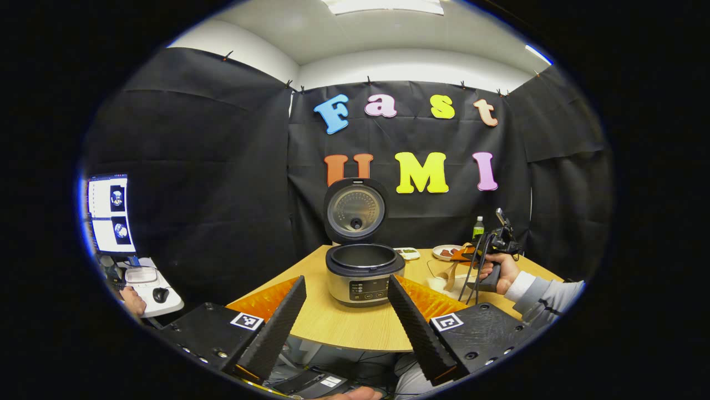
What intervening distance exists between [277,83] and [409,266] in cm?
157.9

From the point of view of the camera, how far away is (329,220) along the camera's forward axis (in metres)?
0.525

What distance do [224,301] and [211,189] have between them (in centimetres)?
69.5

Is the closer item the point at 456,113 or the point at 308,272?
the point at 308,272

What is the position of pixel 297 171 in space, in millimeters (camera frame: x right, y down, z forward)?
(-369, -220, 1112)

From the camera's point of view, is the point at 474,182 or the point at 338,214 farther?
the point at 474,182

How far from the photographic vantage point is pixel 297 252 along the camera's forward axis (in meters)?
1.134

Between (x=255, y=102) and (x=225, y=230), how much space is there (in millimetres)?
884

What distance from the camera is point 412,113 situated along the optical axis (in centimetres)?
102.1

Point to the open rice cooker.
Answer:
(363,266)

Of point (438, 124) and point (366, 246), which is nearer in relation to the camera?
point (366, 246)

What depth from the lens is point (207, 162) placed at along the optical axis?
623 millimetres

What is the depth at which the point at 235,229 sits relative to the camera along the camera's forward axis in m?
0.777

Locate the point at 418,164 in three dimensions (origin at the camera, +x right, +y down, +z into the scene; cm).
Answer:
(40.8, -25.4, 102.4)

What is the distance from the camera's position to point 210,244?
63.7 cm

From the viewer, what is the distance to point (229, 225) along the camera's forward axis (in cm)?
75.2

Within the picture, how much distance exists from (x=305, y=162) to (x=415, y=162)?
709 mm

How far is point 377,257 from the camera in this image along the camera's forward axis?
19.25 inches
